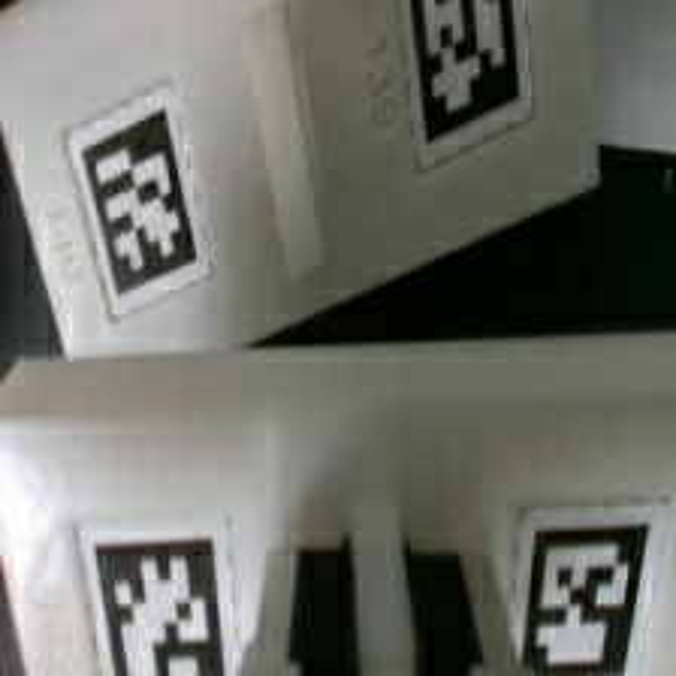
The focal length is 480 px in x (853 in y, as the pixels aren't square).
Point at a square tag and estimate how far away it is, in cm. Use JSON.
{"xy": [131, 164], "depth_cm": 10.6}
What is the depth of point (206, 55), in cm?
10.1
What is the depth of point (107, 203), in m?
0.108
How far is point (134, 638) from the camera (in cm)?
7.9
